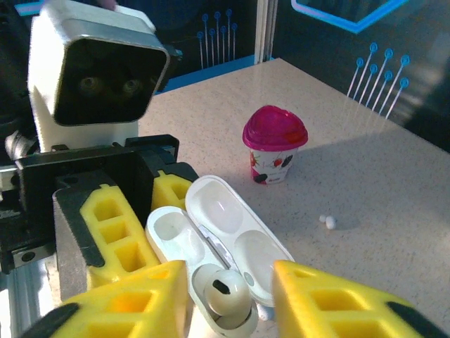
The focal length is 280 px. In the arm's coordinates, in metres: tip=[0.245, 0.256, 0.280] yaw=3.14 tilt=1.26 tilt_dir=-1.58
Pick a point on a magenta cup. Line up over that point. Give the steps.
Magenta cup: pixel (274, 134)
Going straight down, the gripper lands at: (230, 276)
Gap right in the picture ~ 0.073 m
Gap up in the picture ~ 0.294 m
Picture right, in the arm's axes = (cos(yaw), sin(yaw)) = (cos(3.14), sin(3.14)) = (-1.000, 0.002)
Picture up, in the arm's axes = (-sin(yaw), cos(yaw)) = (-0.002, -1.000)
Move = gap right * picture right + gap up * picture up = 0.073 * (-1.000, 0.002) + 0.294 * (-0.002, -1.000) = (-0.074, -0.294) m
New position = tip + move = (0.245, 0.256) + (-0.074, -0.294) = (0.171, -0.038) m
Distance to move = sqrt((-0.074)**2 + (-0.294)**2) = 0.303 m
Lined up to begin with (within 0.02 m)? 0.303 >= 0.02, so no
